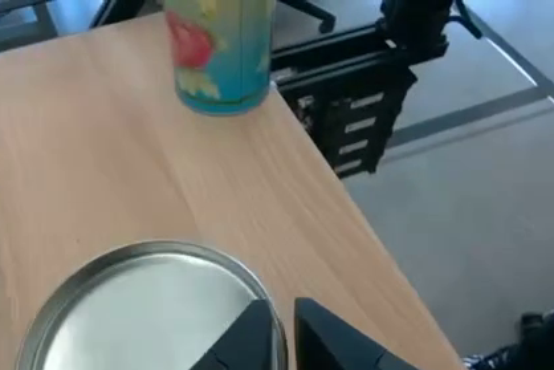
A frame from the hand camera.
In order to align with the can @ (220, 28), should the arm translate left or right?

Left.

Range to the can @ (220, 28)? (in mm) Roughly is fine.

~226 millimetres.

